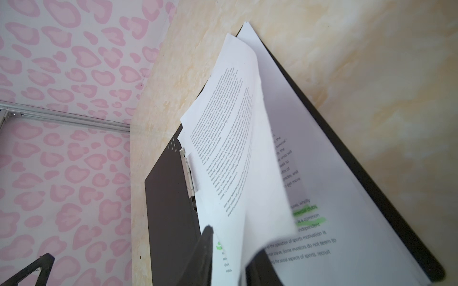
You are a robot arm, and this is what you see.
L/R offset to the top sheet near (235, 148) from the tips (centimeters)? right 1.3 cm
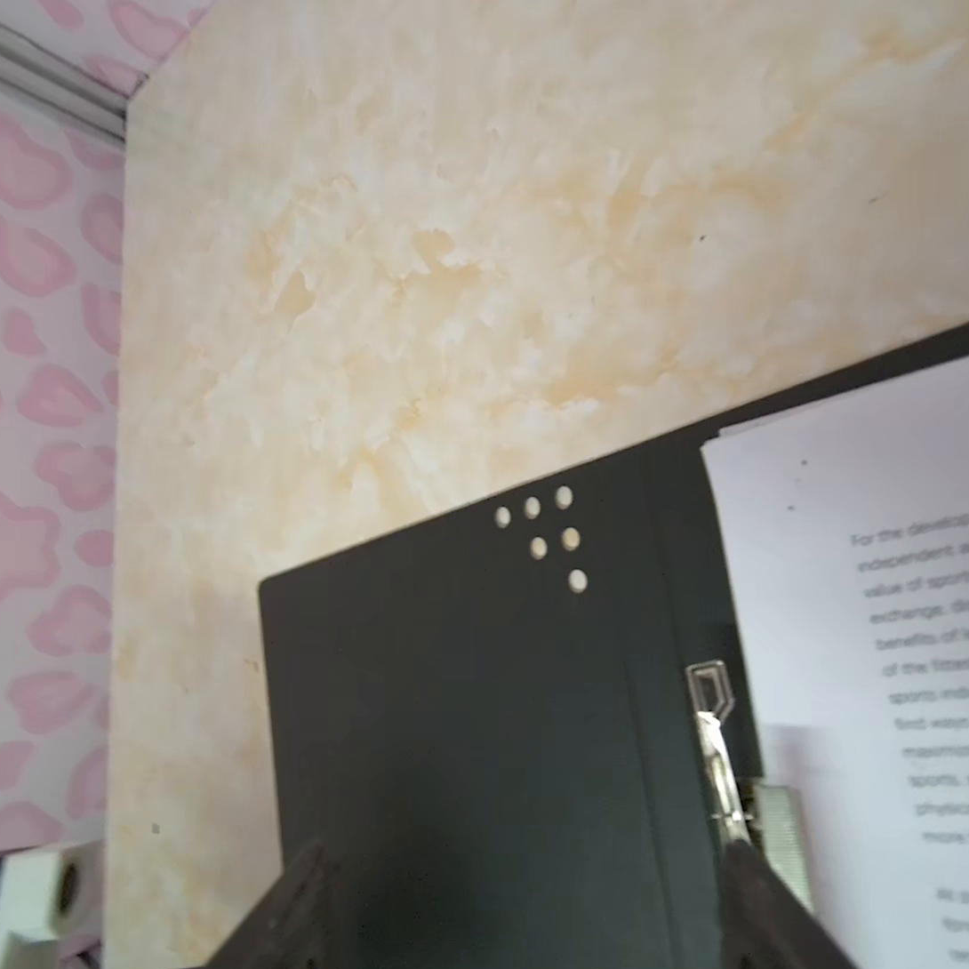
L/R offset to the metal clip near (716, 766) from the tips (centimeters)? right 6.0 cm
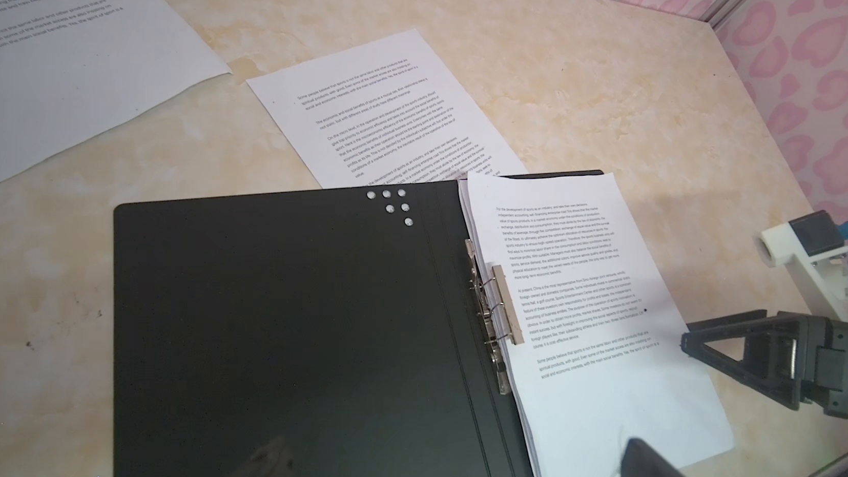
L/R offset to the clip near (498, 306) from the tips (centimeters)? right 4.2 cm
